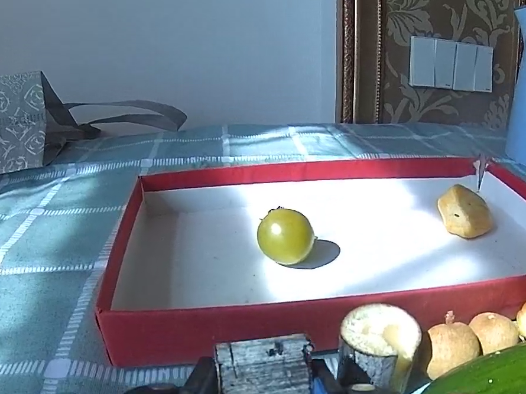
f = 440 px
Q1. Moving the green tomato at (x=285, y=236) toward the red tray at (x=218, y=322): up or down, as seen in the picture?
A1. down

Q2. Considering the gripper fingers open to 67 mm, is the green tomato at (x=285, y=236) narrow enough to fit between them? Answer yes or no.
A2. Yes

